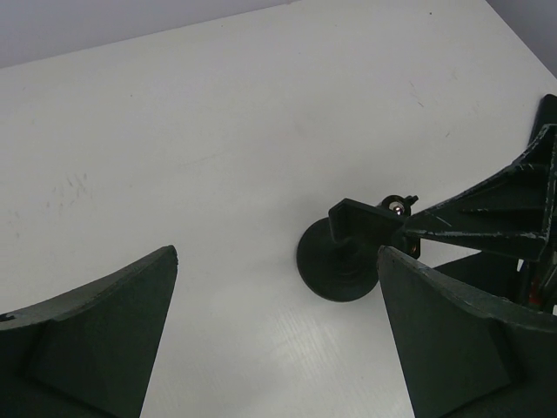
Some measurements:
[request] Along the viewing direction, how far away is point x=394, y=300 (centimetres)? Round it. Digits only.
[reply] 13
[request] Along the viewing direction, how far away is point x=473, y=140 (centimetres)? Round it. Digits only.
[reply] 54
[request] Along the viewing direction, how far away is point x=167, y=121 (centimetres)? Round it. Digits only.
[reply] 49
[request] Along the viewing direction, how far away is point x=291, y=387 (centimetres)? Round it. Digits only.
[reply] 38
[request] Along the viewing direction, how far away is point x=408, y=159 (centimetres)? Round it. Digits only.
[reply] 52
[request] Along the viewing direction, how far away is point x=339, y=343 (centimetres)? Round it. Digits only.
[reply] 41
